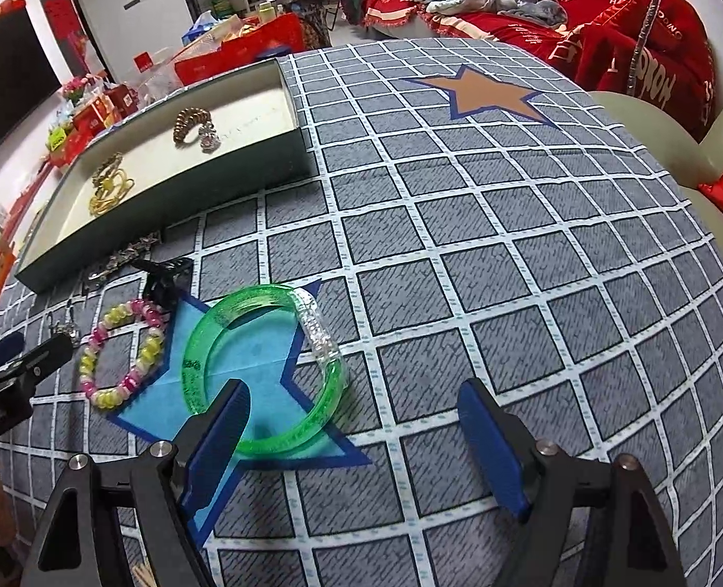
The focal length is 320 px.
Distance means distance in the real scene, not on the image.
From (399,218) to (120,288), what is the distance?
18.5 cm

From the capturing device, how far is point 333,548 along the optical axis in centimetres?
9.2

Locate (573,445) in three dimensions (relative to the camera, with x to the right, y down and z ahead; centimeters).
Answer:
(9.0, 6.3, 10.1)

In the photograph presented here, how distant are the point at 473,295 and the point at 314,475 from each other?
0.10 meters

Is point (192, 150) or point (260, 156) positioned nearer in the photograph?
point (260, 156)

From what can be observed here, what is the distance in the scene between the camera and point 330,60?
33.8cm

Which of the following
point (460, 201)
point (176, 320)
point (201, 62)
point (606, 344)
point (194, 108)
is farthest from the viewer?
point (201, 62)

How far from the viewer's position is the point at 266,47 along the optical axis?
610 millimetres

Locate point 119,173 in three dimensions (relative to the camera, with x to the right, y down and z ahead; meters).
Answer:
(-0.240, -0.123, 0.234)

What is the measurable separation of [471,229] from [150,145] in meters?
0.34

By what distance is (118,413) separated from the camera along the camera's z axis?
12.5 cm

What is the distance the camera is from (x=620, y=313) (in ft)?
0.42

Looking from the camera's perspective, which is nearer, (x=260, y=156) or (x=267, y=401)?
(x=267, y=401)

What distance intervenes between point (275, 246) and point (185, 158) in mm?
158

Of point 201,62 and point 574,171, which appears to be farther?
point 201,62

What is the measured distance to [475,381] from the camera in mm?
105

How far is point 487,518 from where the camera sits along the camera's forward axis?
92 mm

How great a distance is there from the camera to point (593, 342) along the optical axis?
0.12 meters

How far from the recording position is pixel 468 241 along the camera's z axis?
15.8 centimetres

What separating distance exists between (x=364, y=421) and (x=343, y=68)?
0.37m

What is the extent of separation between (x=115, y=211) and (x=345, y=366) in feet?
0.61

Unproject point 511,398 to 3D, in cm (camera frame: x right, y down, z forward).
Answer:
(6.2, 4.3, 11.6)

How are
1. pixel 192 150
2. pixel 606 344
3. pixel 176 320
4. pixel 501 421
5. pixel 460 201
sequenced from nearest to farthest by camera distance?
pixel 501 421
pixel 606 344
pixel 176 320
pixel 460 201
pixel 192 150
